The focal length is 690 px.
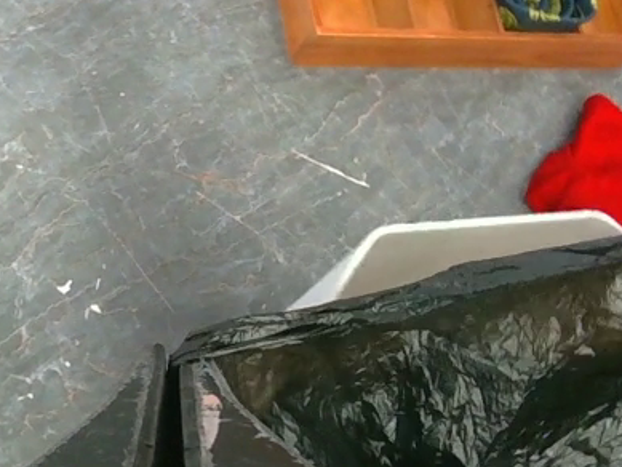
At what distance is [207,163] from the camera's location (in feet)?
1.698

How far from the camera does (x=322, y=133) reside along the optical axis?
1.867 ft

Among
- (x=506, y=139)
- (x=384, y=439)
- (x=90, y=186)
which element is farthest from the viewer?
(x=506, y=139)

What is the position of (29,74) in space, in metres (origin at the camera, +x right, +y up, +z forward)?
(-0.203, 0.116, 0.478)

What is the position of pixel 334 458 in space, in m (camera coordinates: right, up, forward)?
(0.006, -0.065, 0.200)

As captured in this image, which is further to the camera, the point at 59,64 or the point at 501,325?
the point at 59,64

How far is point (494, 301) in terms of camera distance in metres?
0.221

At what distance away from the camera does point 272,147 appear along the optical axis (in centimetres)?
54.6

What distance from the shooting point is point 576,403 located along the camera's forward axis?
241 millimetres

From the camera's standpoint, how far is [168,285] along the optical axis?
0.477 meters

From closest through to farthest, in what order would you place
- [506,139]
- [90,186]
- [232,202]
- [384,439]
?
1. [384,439]
2. [90,186]
3. [232,202]
4. [506,139]

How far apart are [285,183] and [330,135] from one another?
0.061 metres

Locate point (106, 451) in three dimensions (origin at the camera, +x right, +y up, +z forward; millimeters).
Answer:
(-26, -28, 84)

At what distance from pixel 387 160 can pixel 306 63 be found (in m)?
0.103

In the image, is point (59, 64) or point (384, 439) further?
point (59, 64)

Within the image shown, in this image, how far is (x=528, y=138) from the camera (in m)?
0.659

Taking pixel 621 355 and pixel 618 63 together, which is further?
pixel 618 63

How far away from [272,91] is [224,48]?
2.01 inches

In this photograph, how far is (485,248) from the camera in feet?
0.788

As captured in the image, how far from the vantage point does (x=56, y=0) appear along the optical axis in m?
0.505

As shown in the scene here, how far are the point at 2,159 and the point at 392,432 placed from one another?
0.355m

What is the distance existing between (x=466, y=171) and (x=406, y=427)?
42.8 centimetres

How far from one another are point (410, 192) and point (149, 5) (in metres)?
0.256
